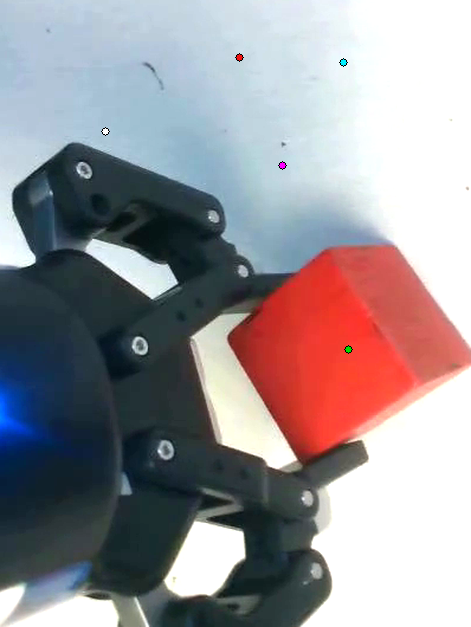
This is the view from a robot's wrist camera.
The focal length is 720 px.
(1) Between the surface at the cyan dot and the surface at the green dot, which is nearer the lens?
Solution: surface at the green dot
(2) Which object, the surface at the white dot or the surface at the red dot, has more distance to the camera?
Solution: surface at the white dot
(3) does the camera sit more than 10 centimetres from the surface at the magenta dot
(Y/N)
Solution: Y
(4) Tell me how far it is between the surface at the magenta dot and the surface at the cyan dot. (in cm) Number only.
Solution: 4.3
